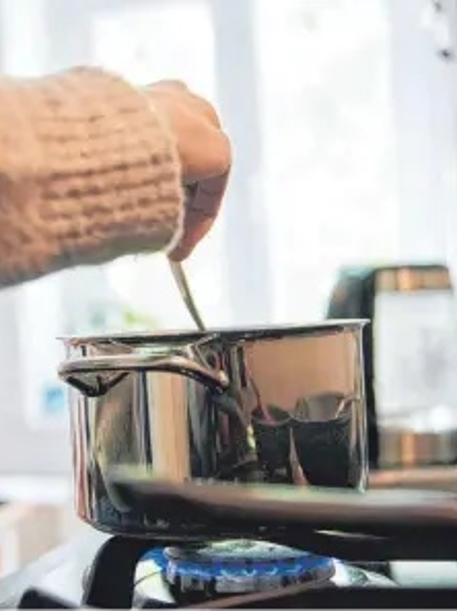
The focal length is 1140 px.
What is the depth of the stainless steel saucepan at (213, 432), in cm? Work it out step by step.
Endpoints: (70, 428), (366, 428)
Physical size ≈ 15.4 cm
Size in pixels = 366 − 70 = 296 px
Depth = focal length × physical size ÷ size in pixels = 1140 × 15.4 ÷ 296 = 59.3 cm
